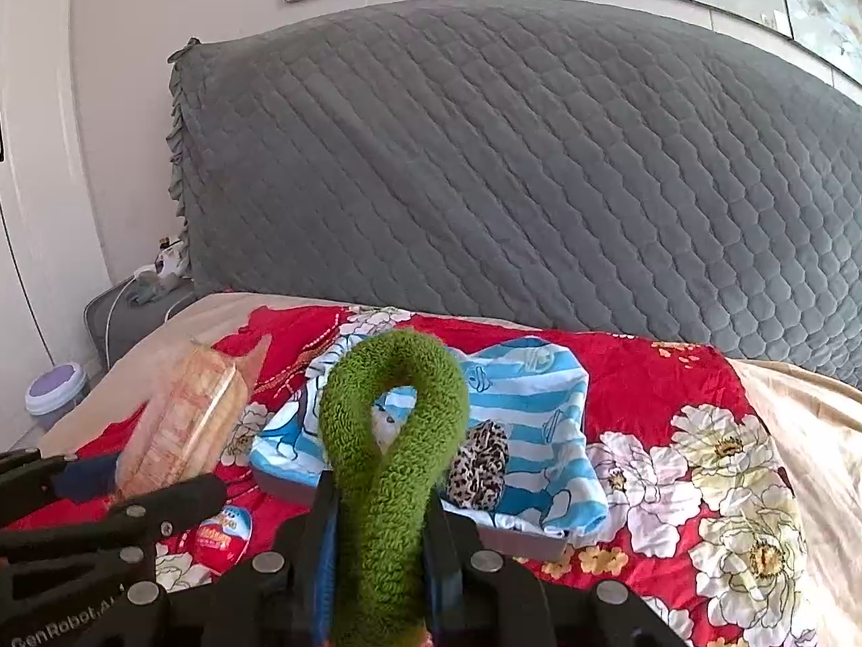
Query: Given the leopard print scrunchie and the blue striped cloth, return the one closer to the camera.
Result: The leopard print scrunchie
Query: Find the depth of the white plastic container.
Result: Around 911 mm
